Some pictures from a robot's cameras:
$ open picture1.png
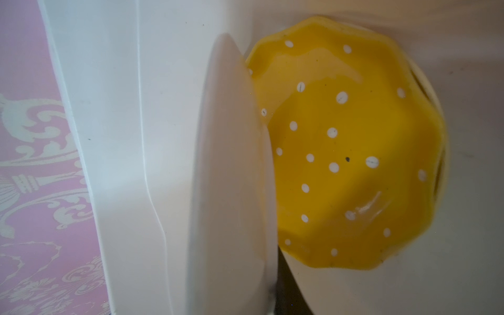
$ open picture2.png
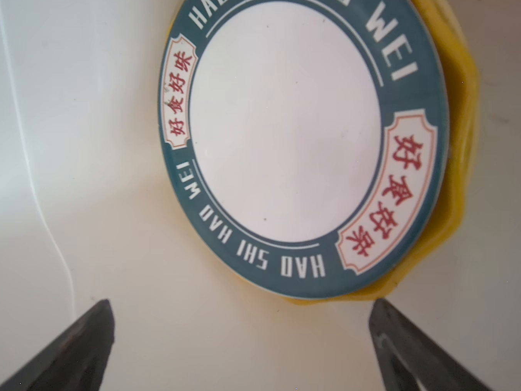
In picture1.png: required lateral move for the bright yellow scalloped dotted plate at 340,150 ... right
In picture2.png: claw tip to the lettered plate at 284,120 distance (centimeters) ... 9.4
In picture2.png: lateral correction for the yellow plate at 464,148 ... right
